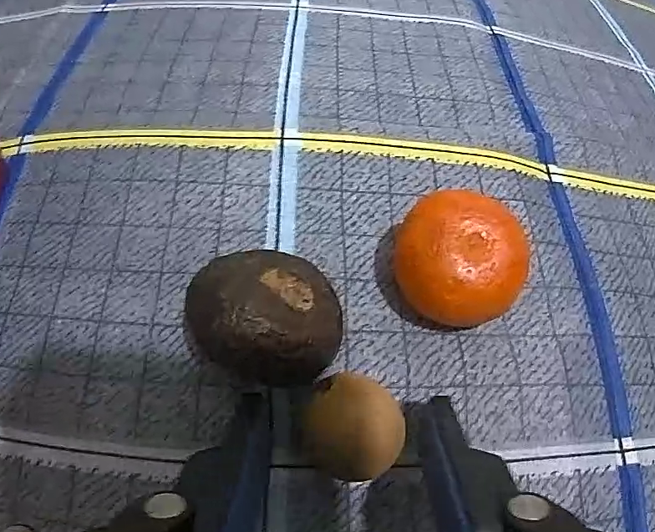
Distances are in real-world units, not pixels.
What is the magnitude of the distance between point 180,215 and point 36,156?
6.9cm

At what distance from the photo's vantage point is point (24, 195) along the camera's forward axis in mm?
159

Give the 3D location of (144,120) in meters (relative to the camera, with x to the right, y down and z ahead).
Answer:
(-0.070, -0.056, 0.182)

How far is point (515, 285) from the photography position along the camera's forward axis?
0.13 meters

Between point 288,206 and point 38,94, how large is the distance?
0.419 ft

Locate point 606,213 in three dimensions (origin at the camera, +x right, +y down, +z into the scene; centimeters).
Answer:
(10.9, -2.1, 17.8)

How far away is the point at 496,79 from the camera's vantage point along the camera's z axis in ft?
0.71

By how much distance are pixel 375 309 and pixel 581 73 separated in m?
0.19

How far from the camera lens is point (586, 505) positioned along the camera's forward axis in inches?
4.63

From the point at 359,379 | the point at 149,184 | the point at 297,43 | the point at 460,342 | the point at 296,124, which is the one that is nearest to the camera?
the point at 359,379

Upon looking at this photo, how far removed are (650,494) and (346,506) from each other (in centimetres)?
9.2

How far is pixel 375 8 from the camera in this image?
24.3cm

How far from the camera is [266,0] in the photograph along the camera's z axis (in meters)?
0.24

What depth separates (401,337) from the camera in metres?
0.14

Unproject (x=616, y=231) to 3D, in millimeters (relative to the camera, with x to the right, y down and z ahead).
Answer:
(110, -13, 174)

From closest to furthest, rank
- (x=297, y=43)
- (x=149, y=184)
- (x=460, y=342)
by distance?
(x=460, y=342), (x=149, y=184), (x=297, y=43)

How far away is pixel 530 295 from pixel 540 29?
0.19 metres

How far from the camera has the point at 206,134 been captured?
0.18 m

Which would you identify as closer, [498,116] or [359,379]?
[359,379]

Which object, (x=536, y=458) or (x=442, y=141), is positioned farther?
(x=442, y=141)

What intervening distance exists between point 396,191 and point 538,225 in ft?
0.17

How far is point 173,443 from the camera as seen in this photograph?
0.396ft
